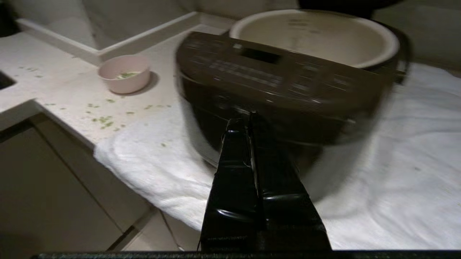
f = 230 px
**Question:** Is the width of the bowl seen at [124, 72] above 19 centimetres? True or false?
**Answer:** False

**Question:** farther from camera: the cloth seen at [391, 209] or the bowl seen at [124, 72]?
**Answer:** The bowl, I'd say.

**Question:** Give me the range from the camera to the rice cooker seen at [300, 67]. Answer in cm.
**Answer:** 22.4 centimetres, roughly.

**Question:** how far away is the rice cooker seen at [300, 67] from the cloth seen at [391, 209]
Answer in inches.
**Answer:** Somewhere around 9.7 inches.

